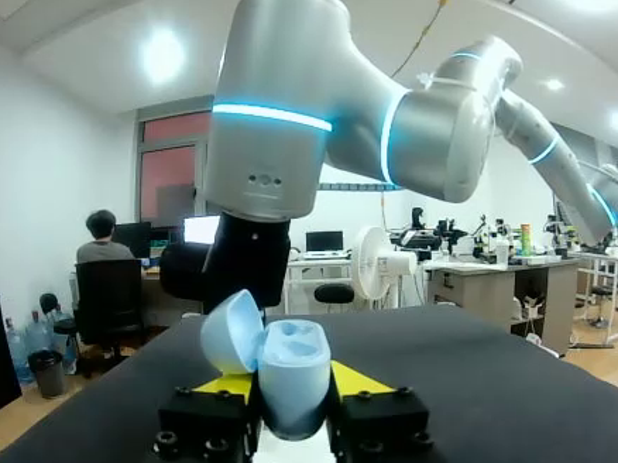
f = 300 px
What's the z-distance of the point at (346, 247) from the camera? Approx. 2.677 m.
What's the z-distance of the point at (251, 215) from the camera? Approx. 0.219 m.
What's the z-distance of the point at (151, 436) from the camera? Approx. 0.202 m.
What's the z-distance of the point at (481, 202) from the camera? Approx. 2.559 m.
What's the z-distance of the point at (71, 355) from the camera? Approx. 1.455 m.
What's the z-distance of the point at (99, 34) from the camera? Approx. 1.454 m.
